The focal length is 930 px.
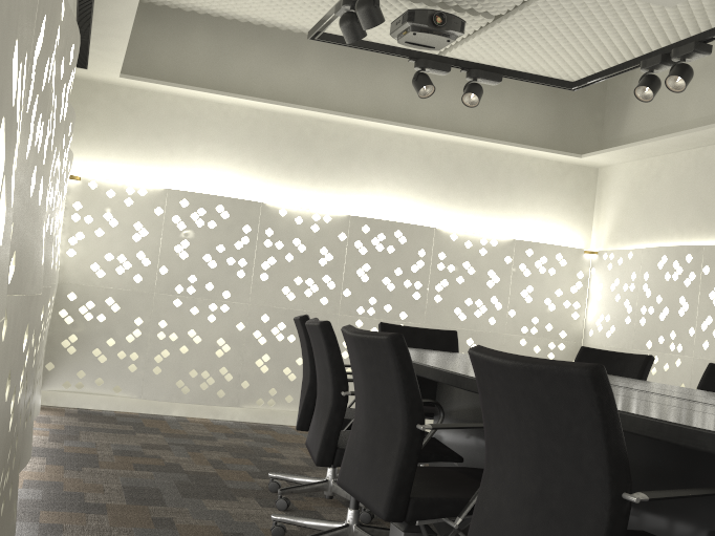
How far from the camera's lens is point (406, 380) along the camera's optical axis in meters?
2.22

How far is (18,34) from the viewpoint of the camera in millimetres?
692

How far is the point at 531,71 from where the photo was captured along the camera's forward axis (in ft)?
20.2

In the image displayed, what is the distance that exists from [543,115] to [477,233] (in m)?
1.04

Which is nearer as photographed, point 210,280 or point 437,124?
point 210,280

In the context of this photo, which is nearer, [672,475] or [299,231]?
[672,475]

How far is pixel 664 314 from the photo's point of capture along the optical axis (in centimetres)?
574

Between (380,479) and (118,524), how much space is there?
3.92 ft

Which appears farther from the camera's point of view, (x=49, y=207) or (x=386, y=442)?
(x=49, y=207)

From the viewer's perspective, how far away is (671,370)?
5623 millimetres

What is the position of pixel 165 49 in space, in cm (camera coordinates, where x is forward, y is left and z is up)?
(585, 122, 138)

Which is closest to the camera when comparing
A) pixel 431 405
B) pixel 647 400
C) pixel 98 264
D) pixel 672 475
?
pixel 672 475

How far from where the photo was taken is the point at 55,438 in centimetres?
450

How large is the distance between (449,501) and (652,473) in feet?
1.59

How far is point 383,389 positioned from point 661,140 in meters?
3.90

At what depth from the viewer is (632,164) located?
638cm

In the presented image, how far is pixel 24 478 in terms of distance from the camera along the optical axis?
356cm

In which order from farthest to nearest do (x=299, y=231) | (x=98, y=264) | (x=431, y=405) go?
(x=299, y=231) → (x=98, y=264) → (x=431, y=405)

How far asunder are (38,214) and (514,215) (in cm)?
525

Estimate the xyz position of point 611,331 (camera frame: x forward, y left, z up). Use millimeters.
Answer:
(6367, -1719, -432)

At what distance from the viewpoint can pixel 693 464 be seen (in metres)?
2.13

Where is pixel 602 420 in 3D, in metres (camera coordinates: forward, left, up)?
(1.57, -0.41, -0.25)

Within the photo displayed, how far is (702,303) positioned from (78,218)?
12.3 feet
